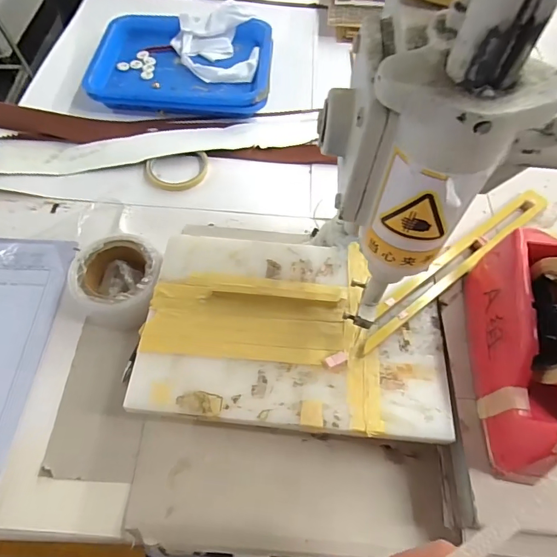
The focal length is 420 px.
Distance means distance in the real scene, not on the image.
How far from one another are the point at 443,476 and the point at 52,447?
38.2cm

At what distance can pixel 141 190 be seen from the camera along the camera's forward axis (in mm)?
578

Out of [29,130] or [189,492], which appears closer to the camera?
[189,492]

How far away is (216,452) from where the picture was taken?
0.414 meters

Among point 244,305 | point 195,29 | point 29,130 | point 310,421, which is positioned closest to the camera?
point 310,421

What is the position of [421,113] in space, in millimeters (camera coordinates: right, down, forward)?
(67, -78, 199)

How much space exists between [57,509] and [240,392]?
0.200 meters

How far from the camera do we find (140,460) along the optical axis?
40.7cm

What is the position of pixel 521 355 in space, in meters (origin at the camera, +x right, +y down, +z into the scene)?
(0.196, 0.062, 0.343)

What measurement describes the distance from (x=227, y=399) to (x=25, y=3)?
5.907 ft

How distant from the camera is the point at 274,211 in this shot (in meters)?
0.583

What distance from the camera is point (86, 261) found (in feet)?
1.531

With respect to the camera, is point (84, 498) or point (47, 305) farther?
point (47, 305)

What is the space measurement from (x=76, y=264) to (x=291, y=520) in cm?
34.7

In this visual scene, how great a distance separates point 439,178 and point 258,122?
48.4 cm

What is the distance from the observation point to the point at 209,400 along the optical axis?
15.09 inches

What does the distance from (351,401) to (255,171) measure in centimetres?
35.9

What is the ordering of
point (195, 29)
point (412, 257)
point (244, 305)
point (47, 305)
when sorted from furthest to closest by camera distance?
point (195, 29) → point (47, 305) → point (244, 305) → point (412, 257)

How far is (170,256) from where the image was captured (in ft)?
1.515

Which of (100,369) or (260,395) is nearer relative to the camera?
(260,395)

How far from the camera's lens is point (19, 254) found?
0.524 metres

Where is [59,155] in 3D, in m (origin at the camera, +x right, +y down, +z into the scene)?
(-0.316, -0.178, 0.600)

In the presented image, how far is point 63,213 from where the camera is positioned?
0.557m
